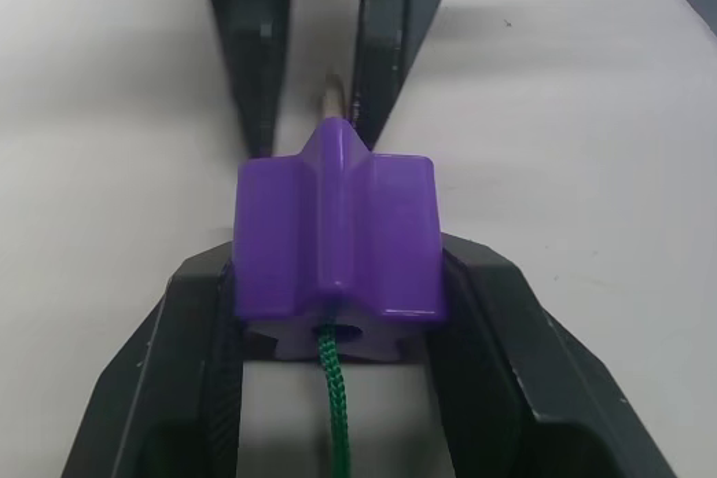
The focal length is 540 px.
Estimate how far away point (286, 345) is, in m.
0.086
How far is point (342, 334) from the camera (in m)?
0.081
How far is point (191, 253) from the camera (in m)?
0.107
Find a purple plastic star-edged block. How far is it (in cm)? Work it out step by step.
Location: (338, 225)
Endpoints: (331, 118), (341, 351)
Size in the image = sqrt((341 - 331)^2 + (351 - 118)^2) = 233 px
Real size ≈ 3.6 cm
Distance = focal length * real size / size in the image = 540 * 3.6 / 233 = 8.3 cm
